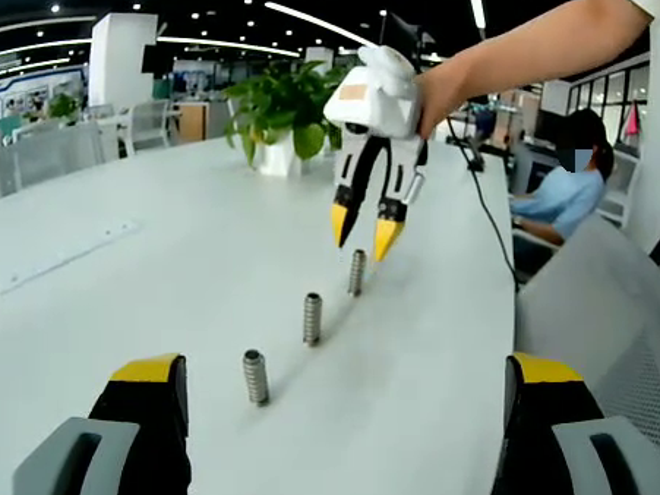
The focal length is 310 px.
Could you estimate how far the spot at (442, 380) is from the camera?

It's 260mm away.

Estimate how far the springs seen at (256, 375) lies from the spot at (357, 299) in the physical scene.

Around 180mm, point to point.

From this vantage point, how far off is the spot at (474, 273)?

I'd estimate 438mm.

